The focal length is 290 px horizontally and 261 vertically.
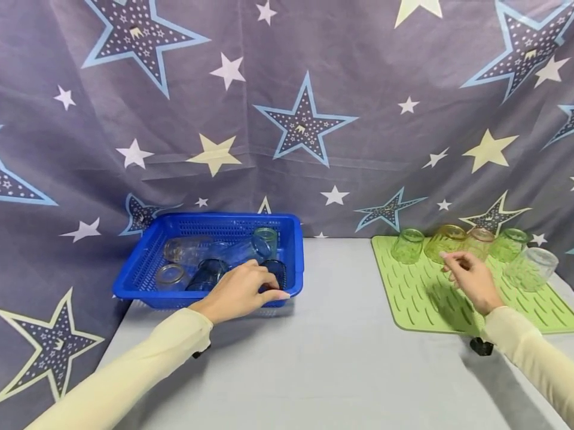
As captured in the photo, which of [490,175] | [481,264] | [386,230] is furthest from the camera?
[386,230]

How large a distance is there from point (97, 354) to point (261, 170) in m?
0.502

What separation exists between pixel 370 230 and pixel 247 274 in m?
0.457

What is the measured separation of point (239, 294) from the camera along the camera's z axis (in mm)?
452

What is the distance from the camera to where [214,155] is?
0.622 meters

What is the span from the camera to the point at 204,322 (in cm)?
41.6

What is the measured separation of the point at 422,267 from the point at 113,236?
2.286 feet

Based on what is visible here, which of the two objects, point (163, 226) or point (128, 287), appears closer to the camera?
point (128, 287)

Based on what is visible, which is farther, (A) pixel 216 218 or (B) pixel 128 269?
(A) pixel 216 218

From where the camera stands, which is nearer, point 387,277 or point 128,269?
point 128,269

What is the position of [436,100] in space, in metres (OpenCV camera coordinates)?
(0.260, -0.221, 0.491)

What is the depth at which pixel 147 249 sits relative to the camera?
2.163ft

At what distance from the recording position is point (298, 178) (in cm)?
66.1

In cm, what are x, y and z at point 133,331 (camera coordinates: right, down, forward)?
(-30.5, 25.7, 60.0)

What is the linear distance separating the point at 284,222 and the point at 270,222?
3.6cm

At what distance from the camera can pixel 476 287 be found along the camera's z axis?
0.502 meters

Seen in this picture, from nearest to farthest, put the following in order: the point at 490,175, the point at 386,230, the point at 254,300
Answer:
the point at 254,300, the point at 490,175, the point at 386,230

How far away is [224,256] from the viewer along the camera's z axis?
652 millimetres

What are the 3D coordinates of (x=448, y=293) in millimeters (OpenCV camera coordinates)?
(374, 202, 653)

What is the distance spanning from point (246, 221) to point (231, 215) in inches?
1.65

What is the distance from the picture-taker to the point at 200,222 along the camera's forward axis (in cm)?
74.9

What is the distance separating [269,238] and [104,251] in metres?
0.330

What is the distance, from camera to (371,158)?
0.593m
